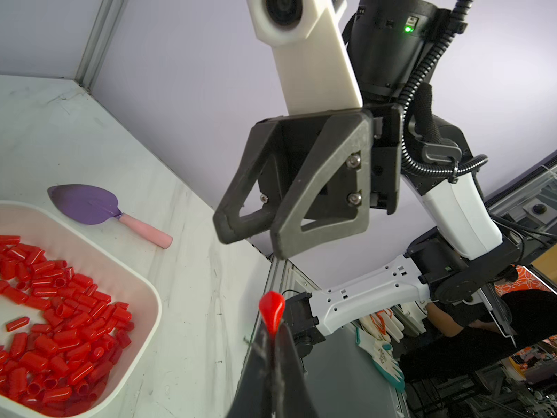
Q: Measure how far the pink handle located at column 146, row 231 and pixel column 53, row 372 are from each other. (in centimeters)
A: 23.0
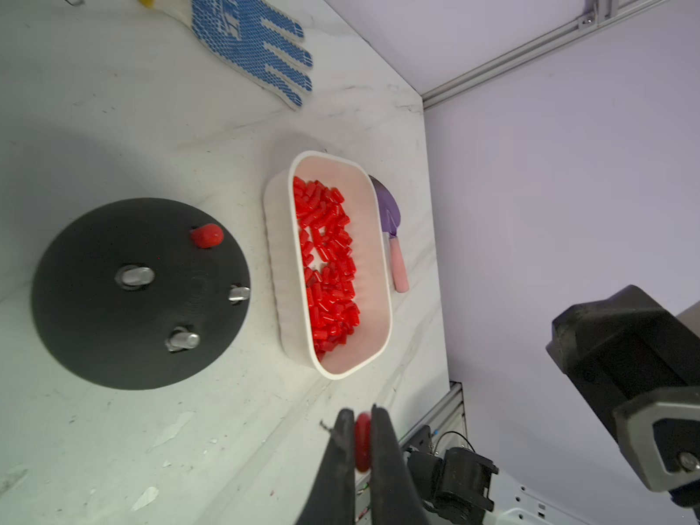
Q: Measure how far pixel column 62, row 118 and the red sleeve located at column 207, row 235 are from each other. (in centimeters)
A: 16.7
